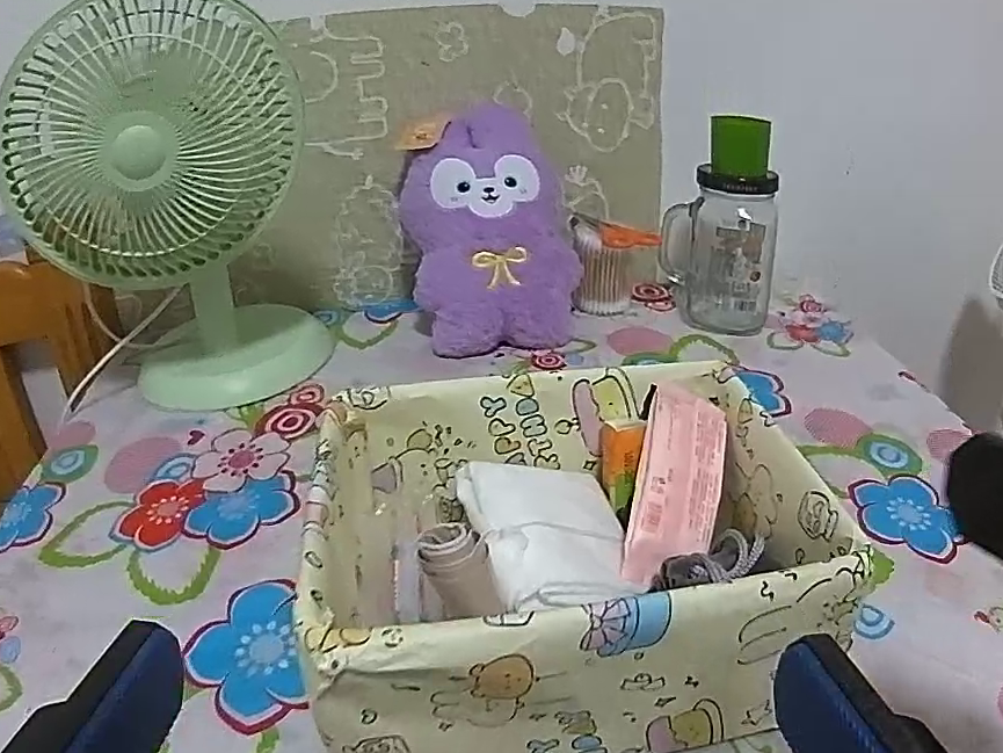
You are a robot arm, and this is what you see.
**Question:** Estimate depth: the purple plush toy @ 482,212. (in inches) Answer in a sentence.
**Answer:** Along the camera's viewing axis, the purple plush toy @ 482,212 is 22.0 in out.

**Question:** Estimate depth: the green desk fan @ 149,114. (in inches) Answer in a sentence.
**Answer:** Along the camera's viewing axis, the green desk fan @ 149,114 is 14.9 in out.

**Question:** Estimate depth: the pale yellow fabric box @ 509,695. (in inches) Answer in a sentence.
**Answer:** Along the camera's viewing axis, the pale yellow fabric box @ 509,695 is 8.5 in out.

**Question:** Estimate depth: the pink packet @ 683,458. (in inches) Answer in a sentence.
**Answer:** Along the camera's viewing axis, the pink packet @ 683,458 is 12.0 in out.

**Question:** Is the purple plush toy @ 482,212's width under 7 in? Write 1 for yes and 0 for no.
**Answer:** 1

